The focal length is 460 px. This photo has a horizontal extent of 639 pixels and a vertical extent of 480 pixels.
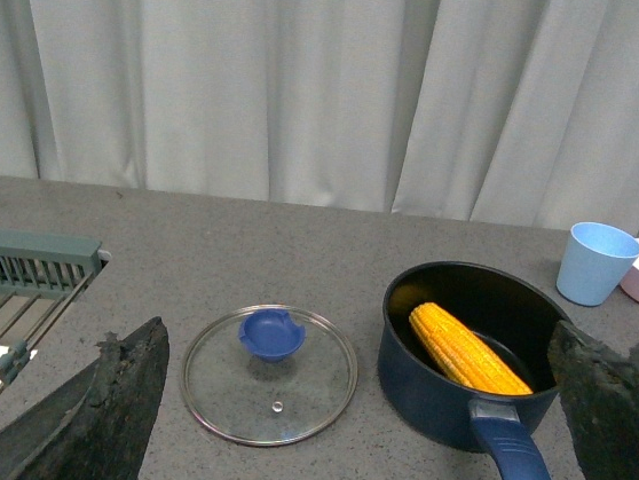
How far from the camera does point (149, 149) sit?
71.7 centimetres

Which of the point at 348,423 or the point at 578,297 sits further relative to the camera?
the point at 578,297

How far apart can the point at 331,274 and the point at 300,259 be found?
0.164ft

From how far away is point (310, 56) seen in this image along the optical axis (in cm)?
62.4

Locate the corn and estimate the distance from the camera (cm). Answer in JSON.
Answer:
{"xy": [468, 347], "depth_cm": 40.1}

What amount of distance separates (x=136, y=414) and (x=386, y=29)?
0.594m

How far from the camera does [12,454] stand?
0.198 feet

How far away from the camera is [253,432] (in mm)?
383

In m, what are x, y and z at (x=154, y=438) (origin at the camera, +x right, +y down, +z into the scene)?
(-0.138, 0.165, 0.372)

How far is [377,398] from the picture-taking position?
16.73 inches

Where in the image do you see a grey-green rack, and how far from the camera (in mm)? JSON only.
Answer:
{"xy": [16, 273], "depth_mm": 626}

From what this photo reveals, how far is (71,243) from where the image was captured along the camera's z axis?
604 mm

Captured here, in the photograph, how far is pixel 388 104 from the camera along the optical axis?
0.632 m

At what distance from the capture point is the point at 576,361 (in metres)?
0.089

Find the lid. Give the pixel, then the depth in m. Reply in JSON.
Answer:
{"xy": [222, 387], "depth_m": 0.420}

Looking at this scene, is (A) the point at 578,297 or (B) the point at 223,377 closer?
(B) the point at 223,377

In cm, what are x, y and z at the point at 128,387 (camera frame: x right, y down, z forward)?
(-3.3, 2.6, 7.8)

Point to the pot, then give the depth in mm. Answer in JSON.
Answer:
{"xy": [428, 393], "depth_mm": 362}

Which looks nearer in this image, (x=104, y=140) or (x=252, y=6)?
(x=252, y=6)

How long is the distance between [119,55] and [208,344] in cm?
45.0

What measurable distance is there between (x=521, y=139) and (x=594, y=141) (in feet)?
0.366
